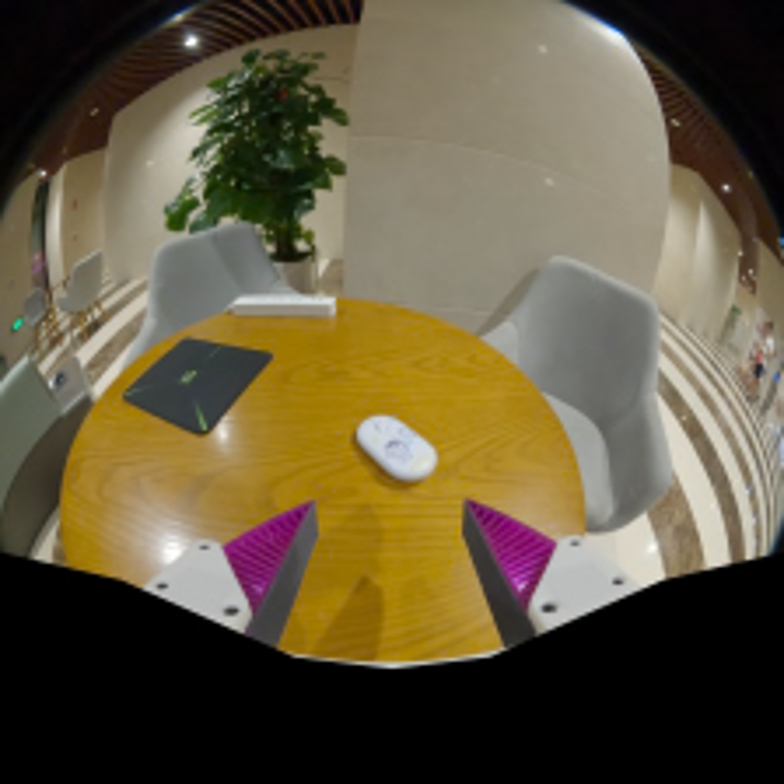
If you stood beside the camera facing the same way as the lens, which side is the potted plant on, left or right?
Left.

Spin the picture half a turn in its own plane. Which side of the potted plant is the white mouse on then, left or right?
Left.

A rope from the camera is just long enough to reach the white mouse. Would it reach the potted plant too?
No.

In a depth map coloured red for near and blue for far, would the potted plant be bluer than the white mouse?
Yes.

